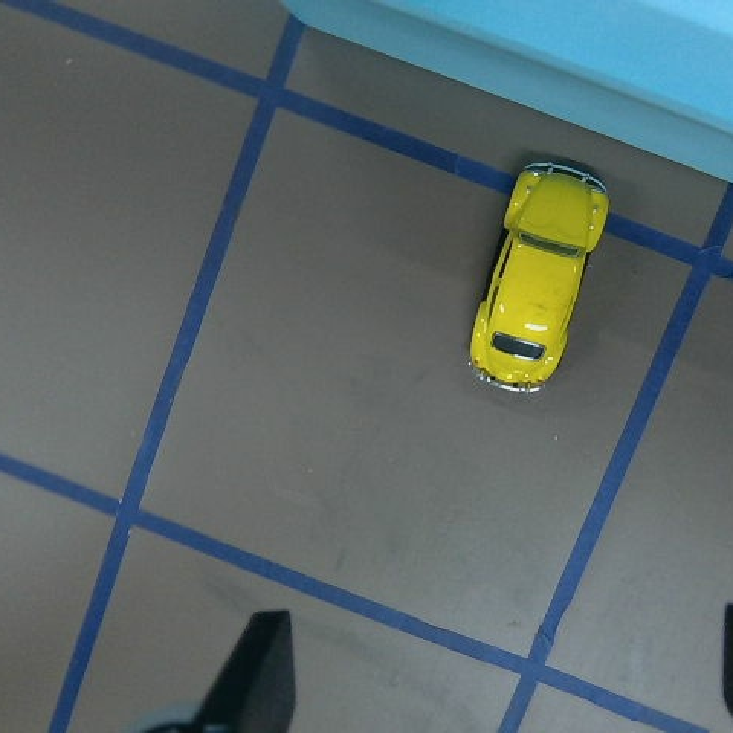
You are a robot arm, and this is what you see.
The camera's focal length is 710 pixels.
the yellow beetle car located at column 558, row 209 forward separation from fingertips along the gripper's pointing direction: 189 millimetres
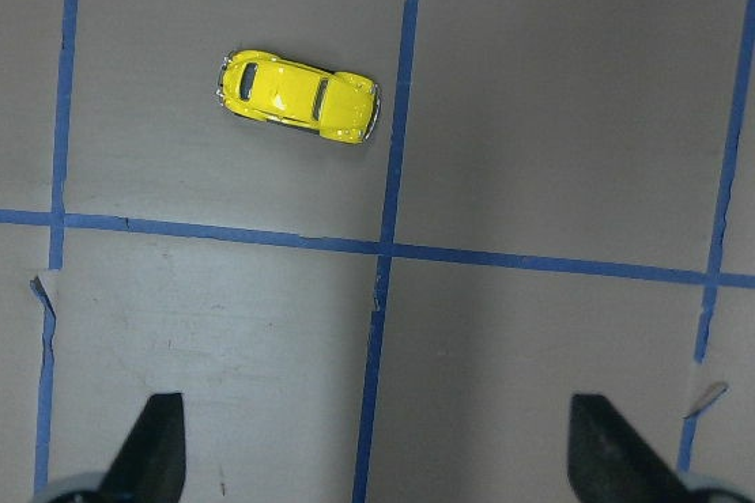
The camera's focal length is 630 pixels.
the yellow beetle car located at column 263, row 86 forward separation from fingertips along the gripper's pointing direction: 277 millimetres
